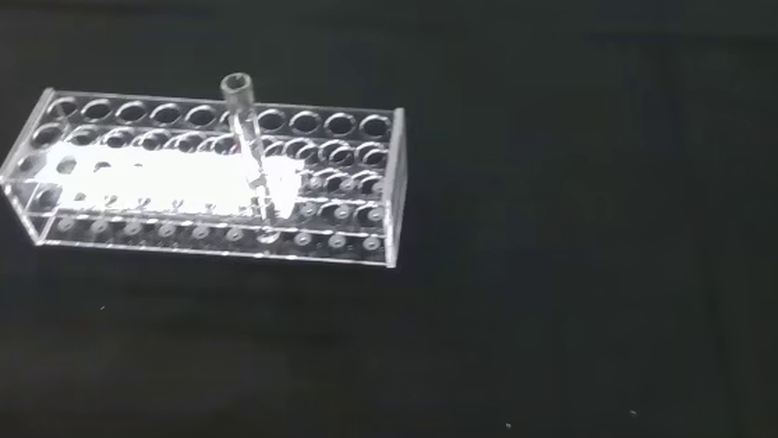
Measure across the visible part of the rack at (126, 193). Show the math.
True span: about 10.5 cm
Edges: (197, 253), (206, 101)
Span in the image = sqrt((206 - 197)^2 + (253 - 101)^2) = 152 px
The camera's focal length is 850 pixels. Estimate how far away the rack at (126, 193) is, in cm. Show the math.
Depth = focal length * true span / span in the image = 850 * 10.5 / 152 = 58.7 cm
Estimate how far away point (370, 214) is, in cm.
54.4
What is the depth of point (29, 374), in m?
0.53
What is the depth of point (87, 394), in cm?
51.6
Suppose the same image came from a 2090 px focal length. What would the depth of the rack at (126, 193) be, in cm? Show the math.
Depth = focal length * true span / span in the image = 2090 * 10.5 / 152 = 144.4 cm
